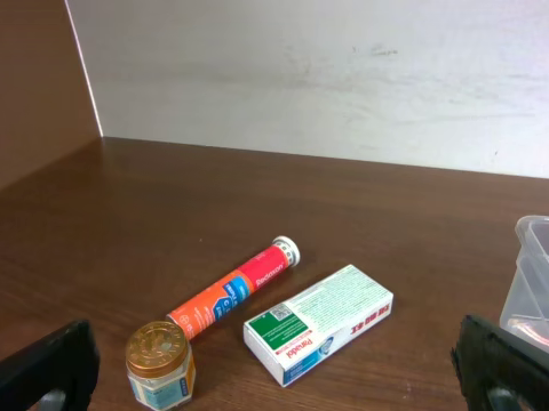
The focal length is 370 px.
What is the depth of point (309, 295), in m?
0.31
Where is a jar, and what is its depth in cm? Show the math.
Location: (160, 365)
Edges: (128, 372), (192, 359)
Size in the image = √((192 − 128)² + (372 − 359)²) = 65 px
True size ≈ 4.0 cm
Depth = focal length × true size / size in the image = 370 × 4.0 / 65 = 22.8 cm
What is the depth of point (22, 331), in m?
0.32
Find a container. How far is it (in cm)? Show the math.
Location: (216, 300)
Edges: (227, 275), (244, 299)
Size in the image = √((244 − 227)² + (299 − 275)²) = 29 px
True size ≈ 2.6 cm
Depth = focal length × true size / size in the image = 370 × 2.6 / 29 = 33.2 cm
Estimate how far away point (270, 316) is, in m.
0.29
